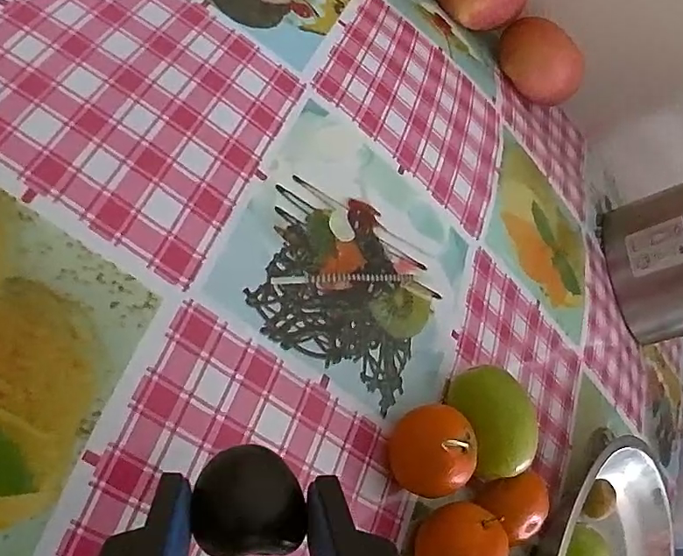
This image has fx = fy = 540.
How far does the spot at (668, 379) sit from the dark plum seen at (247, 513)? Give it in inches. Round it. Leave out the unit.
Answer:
21
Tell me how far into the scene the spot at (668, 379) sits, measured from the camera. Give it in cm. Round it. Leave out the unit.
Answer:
48
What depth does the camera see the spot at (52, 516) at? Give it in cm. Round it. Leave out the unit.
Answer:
12
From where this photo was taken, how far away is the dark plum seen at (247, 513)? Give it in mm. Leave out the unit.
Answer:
107
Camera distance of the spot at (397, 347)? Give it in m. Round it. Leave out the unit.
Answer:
0.23
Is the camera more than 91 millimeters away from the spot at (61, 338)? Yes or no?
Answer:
Yes.
